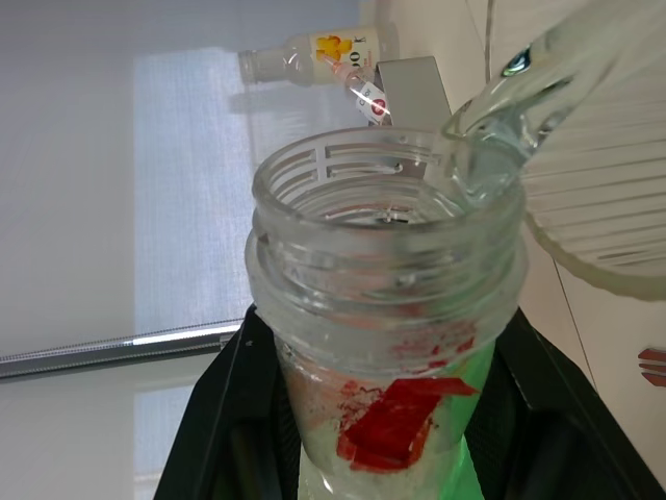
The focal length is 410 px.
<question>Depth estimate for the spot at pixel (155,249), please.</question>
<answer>That's 78.9 centimetres.</answer>
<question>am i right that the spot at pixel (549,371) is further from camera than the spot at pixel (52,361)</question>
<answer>no</answer>
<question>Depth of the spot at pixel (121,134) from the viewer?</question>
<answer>Maybe 82.7 centimetres.</answer>
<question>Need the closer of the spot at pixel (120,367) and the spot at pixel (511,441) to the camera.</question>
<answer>The spot at pixel (511,441).</answer>
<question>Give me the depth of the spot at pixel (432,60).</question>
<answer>Somewhere near 38.6 centimetres.</answer>
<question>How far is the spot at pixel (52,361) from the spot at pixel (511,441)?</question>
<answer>About 87.7 centimetres.</answer>
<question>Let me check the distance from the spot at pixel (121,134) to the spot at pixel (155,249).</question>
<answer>roughly 25.2 centimetres</answer>
